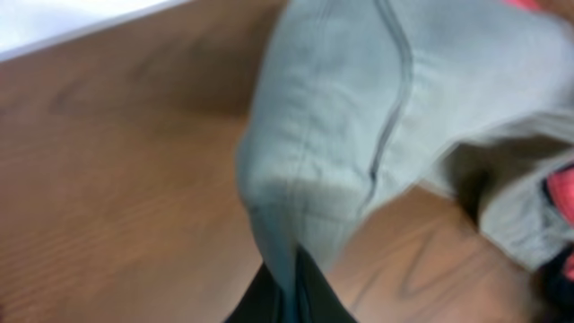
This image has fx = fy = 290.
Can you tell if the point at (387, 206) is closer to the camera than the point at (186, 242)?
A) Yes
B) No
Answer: B
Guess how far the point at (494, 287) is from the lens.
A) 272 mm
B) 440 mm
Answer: B
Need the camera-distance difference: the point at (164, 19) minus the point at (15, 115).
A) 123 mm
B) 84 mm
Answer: B
